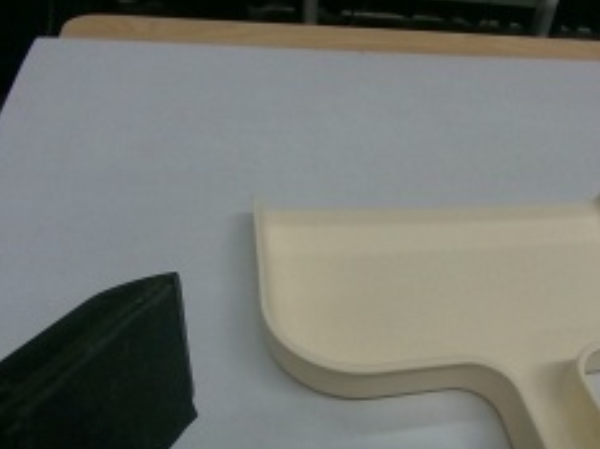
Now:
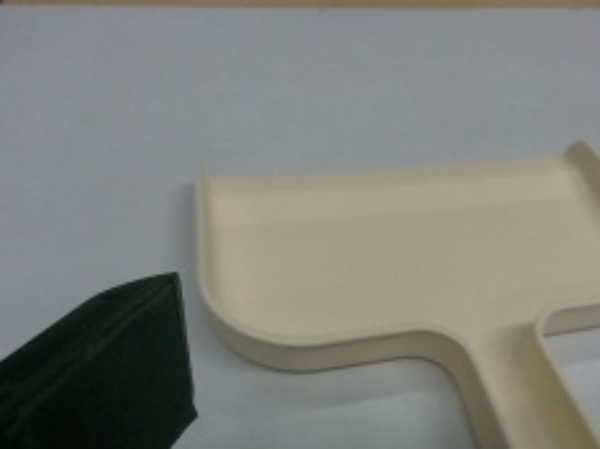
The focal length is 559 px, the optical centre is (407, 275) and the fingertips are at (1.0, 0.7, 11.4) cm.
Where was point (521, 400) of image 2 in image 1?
[564, 433]
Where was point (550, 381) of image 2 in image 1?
[592, 416]
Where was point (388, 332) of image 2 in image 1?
[438, 363]
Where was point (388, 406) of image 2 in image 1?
[436, 435]
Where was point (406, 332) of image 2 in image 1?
[455, 364]
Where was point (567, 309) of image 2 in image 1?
out of view
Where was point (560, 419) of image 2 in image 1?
out of view
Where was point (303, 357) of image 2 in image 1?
[358, 385]
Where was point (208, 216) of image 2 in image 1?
[265, 245]
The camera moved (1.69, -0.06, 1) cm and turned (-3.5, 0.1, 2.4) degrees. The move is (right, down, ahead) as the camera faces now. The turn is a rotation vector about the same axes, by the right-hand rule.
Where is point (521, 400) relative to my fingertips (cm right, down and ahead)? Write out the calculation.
Match in image 1: (564, 433)
Lens distortion: small
Corrected for the turn = (564, 433) rotated by (3.5, -0.1, -2.4) degrees = (566, 390)
Disparity in x = 566 - 521 = 45 px
Pixels from centre = 566 - 407 = 159 px
Depth = (focal length * move right - pixels from centre * move ahead) / disparity = (559 * 1.69 - 159 * 1) / 45 = (944.71 - 159) / 45 = 785.71 / 45 = 17.5 cm
Right of the camera = (x - centre x) * depth / focal length = (521 - 407) * 17.5 / 559 = 3.6 cm
Down from the camera = (y - centre y) * depth / focal length = (400 - 275) * 17.5 / 559 = 3.9 cm
From the fingertips = (right, down, depth) - fingertips = (3.6, 3.9, 17.5) - (1.0, 0.7, 11.4) = (2.6, 3.2, 6.1) cm
Is that point where the fingertips would close? no
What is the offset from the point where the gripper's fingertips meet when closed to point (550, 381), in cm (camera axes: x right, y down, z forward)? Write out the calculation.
Match in image 1: (592, 416)
Lens distortion: small
Corrected for the turn = (592, 416) rotated by (3.5, -0.1, -2.4) degrees = (593, 372)
Disparity in x = 593 - 550 = 43 px
Pixels from centre = 593 - 407 = 186 px
Depth = (focal length * move right - pixels from centre * move ahead) / disparity = (559 * 1.69 - 186 * 1) / 43 = (944.71 - 186) / 43 = 758.71 / 43 = 17.6 cm
Right of the camera = (x - centre x) * depth / focal length = (550 - 407) * 17.6 / 559 = 4.5 cm
Down from the camera = (y - centre y) * depth / focal length = (381 - 275) * 17.6 / 559 = 3.3 cm
From the fingertips = (right, down, depth) - fingertips = (4.5, 3.3, 17.6) - (1.0, 0.7, 11.4) = (3.5, 2.6, 6.2) cm
Is that point where the fingertips would close? no
